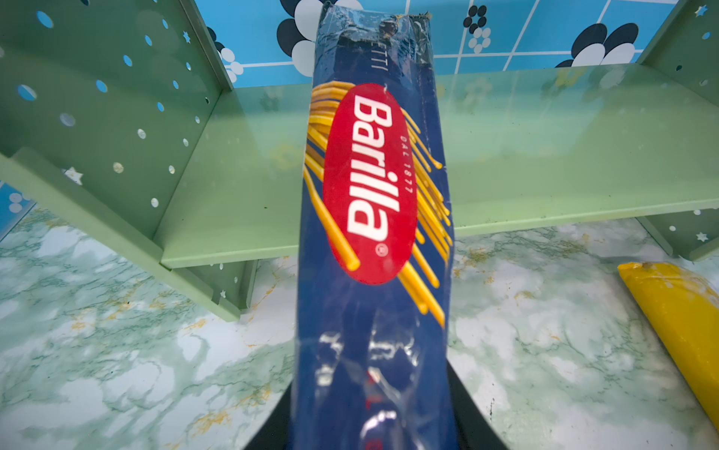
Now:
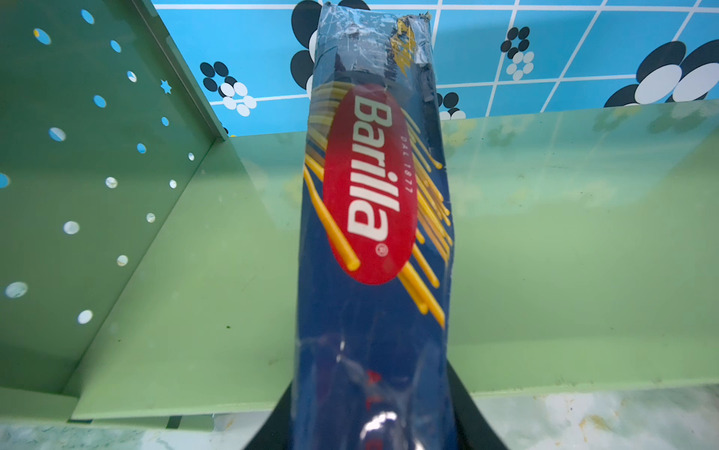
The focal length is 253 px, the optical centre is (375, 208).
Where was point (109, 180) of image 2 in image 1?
[159, 104]
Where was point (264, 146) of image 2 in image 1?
[268, 95]
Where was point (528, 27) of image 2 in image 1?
[485, 6]
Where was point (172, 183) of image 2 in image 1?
[196, 119]
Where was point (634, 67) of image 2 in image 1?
[569, 44]
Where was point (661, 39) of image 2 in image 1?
[588, 22]
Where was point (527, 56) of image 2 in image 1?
[485, 32]
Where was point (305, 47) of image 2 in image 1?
[290, 16]
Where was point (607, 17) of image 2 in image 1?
[546, 2]
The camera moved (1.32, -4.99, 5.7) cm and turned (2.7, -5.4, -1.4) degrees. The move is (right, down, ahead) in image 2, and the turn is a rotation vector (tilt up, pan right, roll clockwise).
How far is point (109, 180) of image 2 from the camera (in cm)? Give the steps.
Match in image 1: (159, 104)
Lens distortion: small
Corrected for the turn = (159, 104) rotated by (-2.7, 5.4, 1.4) degrees = (203, 120)
Shift in x = 203 - 109 = 94 px
Pixels from centre = 203 - 375 = -172 px
Depth = (focal length * move right - pixels from centre * move ahead) / shift = (253 * 1.32 - (-172) * 5.7) / 94 = (333.96 - (-980.4)) / 94 = 1314.36 / 94 = 14.0 cm
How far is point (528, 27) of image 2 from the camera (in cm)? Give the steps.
Match in image 1: (485, 6)
Lens distortion: small, but non-square pixels can throw off triangulation
Depth: about 34.0 cm
